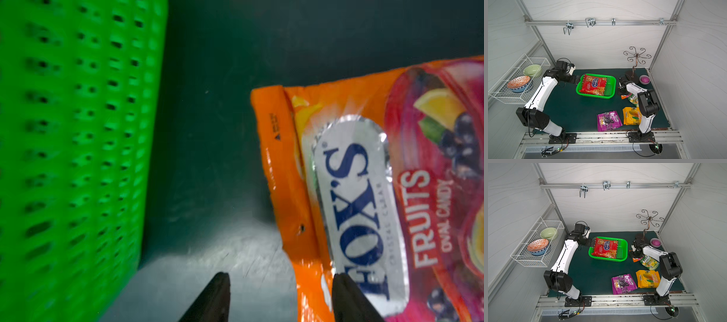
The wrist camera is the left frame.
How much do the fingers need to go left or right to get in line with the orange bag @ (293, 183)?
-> 6 millimeters to the right.
